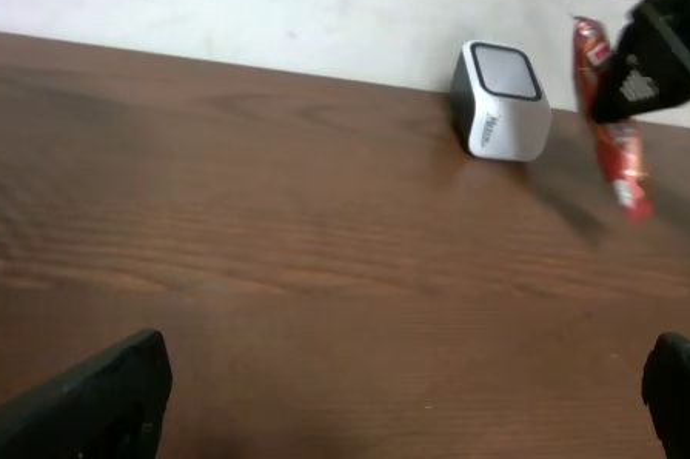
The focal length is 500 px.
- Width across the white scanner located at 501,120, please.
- That'd be about 10.4 centimeters.
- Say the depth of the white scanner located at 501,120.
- Roughly 48.9 centimeters.
